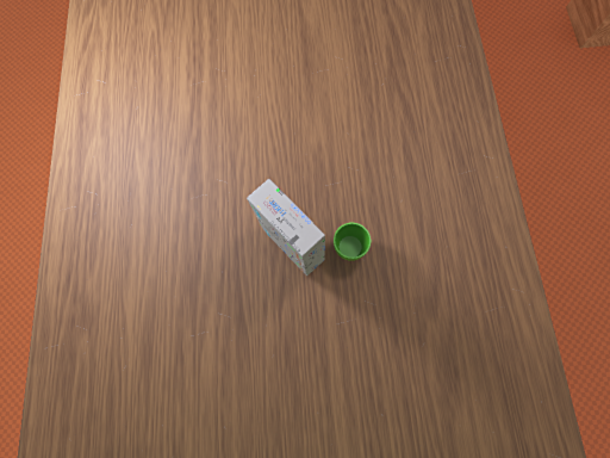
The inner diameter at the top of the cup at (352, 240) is 62 mm.
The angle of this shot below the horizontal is 74°.
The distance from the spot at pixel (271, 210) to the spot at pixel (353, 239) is 222 mm.
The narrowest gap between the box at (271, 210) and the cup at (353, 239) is 21 mm.
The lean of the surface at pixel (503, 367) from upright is 90°.
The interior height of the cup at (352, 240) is 50 mm.
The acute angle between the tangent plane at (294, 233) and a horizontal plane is 0°.
